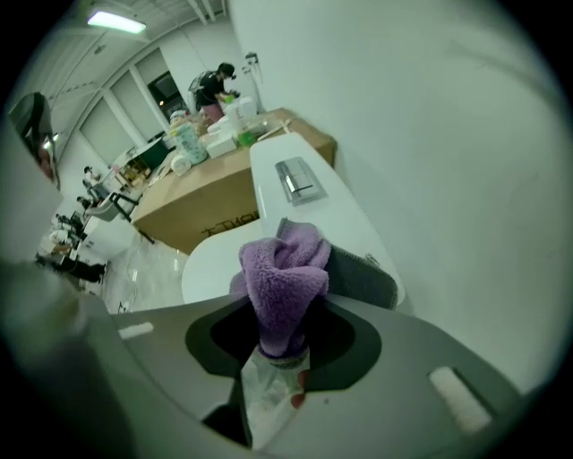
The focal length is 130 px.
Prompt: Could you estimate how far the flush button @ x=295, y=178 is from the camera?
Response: Approximately 0.175 metres.

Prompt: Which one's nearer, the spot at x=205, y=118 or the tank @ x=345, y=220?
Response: The tank @ x=345, y=220.

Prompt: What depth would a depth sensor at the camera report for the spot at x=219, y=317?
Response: Approximately 0.056 metres.

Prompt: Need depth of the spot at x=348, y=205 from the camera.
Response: Approximately 0.159 metres.

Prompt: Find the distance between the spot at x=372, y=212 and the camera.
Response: Approximately 0.324 metres.

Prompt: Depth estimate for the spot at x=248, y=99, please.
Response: Approximately 1.324 metres.

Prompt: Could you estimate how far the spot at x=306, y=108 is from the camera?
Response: Approximately 0.457 metres.

